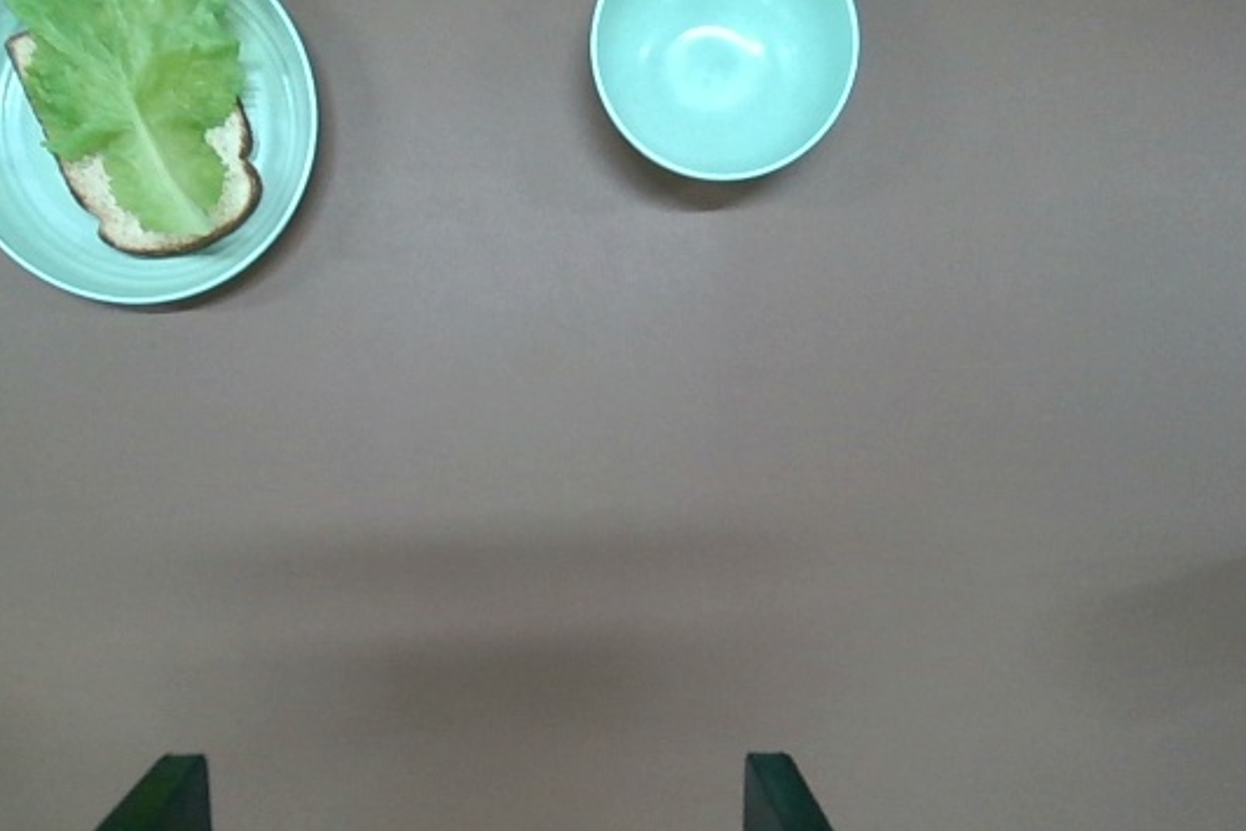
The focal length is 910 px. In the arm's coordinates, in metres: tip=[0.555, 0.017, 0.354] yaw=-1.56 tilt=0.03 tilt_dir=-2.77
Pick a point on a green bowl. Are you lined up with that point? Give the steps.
Green bowl: pixel (724, 22)
Going straight down, the gripper lands at: (513, 467)
Offset right in the image ≈ 0.121 m
Offset up in the image ≈ 0.244 m
Image right, in the arm's axes = (cos(yaw), sin(yaw)) = (cos(-1.56), sin(-1.56)) = (0.011, -1.000)
Image up, in the arm's axes = (-sin(yaw), cos(yaw)) = (1.000, 0.011)
Move = offset right × image right + offset up × image up = 0.121 × (0.011, -1.000) + 0.244 × (1.000, 0.011) = (0.245, -0.118) m
Goal = tip + move = (0.555, 0.017) + (0.245, -0.118) = (0.800, -0.101) m
Length of the move = √(0.245² + (-0.118)²) = 0.272 m
Lined up (within 0.02 m)? 0.272 ≥ 0.02, so no
